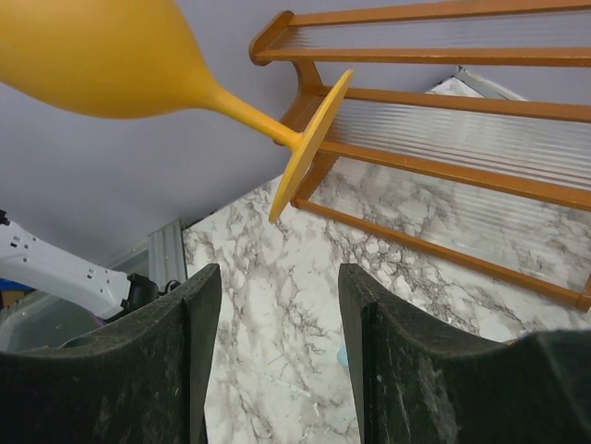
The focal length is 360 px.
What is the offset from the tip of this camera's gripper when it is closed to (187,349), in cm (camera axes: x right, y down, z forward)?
(-2.3, 1.5, -5.2)

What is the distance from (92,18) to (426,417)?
6.53 inches

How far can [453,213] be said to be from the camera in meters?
0.594

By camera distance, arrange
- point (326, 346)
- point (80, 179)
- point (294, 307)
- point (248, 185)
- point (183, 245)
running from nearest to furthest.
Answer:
point (326, 346), point (294, 307), point (80, 179), point (183, 245), point (248, 185)

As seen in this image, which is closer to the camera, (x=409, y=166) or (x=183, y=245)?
(x=409, y=166)

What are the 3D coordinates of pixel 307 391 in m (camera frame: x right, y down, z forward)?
(0.014, 0.243, 0.524)

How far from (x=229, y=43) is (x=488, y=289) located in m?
0.587

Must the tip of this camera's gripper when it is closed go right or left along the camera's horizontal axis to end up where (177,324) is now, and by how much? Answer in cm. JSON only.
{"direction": "left", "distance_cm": 2.3}

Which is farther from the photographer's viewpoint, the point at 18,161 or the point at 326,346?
the point at 18,161

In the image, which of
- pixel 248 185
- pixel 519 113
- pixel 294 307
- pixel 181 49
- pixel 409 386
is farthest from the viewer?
pixel 248 185

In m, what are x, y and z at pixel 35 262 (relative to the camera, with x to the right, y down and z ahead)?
(-0.349, 0.051, 0.480)

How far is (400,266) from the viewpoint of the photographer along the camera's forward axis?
578 mm

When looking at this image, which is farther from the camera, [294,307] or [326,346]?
[294,307]

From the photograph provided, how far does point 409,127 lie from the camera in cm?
71.8

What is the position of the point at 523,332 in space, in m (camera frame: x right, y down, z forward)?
(0.287, 0.138, 0.457)

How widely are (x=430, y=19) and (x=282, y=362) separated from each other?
0.512 meters

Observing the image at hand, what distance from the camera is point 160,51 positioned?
0.146 m

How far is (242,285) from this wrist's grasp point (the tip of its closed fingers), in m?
0.555

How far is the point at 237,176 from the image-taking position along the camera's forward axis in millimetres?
847

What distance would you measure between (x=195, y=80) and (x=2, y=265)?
0.462 m

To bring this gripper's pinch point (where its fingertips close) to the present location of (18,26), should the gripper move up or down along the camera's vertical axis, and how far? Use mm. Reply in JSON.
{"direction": "up", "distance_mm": 92}

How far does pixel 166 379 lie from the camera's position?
0.081 m

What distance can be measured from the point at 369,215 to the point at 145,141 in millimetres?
464

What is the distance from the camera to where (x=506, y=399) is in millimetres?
40

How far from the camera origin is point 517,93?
69.1 cm

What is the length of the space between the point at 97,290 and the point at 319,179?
0.451 metres

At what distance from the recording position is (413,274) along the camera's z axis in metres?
0.562
